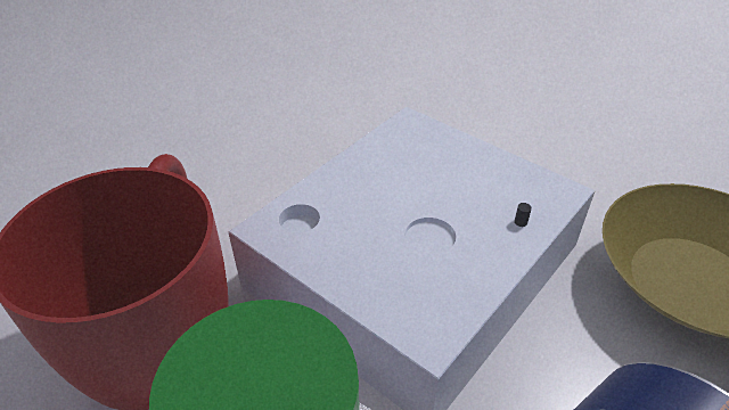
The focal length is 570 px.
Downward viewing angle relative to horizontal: 43 degrees
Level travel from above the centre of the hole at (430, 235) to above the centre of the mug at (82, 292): 0.145 m
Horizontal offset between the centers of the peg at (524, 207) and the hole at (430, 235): 0.048 m
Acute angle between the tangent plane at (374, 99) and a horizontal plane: 0 degrees
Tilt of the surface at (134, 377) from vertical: 5 degrees
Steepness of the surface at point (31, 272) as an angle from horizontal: 88 degrees
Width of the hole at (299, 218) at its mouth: 0.021 m
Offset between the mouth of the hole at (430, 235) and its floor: 0.003 m
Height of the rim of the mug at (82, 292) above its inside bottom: 0.077 m
